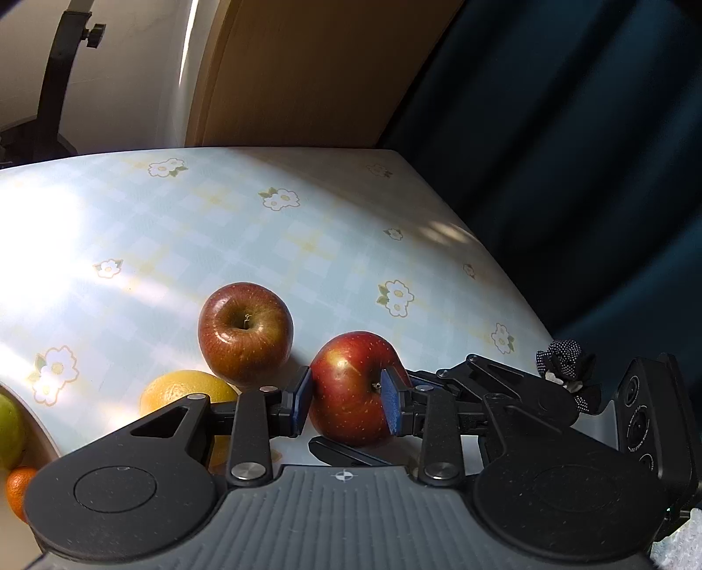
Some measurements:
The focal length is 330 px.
<question>How far away from the viewer does the flowered table at x=175, y=245 sit, in cm? Just the number.</question>
<answer>25.0</answer>
<question>The point at x=183, y=208 is it farther from camera than the point at x=526, y=206? True or false?</question>
<answer>false</answer>
<question>The point at x=463, y=65 from the flowered table at x=175, y=245, distance, in cm? Just the number.</question>
<answer>48.9</answer>
<question>The point at x=71, y=330 — depth, in cm? Just the number.</question>
<answer>17.1</answer>
<question>What's the additional depth of the point at x=463, y=65 compared with the point at x=294, y=415, in cm? Just the number.</question>
<answer>29.9</answer>
